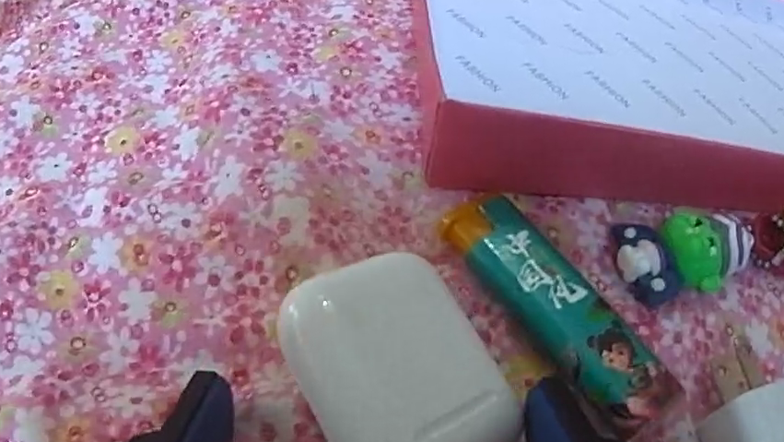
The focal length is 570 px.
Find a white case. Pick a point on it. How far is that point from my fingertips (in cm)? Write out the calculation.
Where the fingertips would meet: at (372, 384), depth ≈ 13.1 cm
White case: at (409, 400), depth ≈ 10.6 cm
Ahead = object depth − fingertip depth = 10.6 − 13.1 = -2.5 cm
Right of the fingertips ≈ 0.7 cm
Down from the fingertips ≈ -0.3 cm
Distance = √(ahead² + right² + down²) = √((-2.5)² + 0.7² + (-0.3)²) = 2.6 cm
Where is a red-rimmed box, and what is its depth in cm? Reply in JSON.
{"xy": [476, 146], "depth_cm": 15.3}
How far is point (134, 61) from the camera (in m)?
0.202
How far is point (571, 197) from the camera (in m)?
0.169
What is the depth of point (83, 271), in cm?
14.5
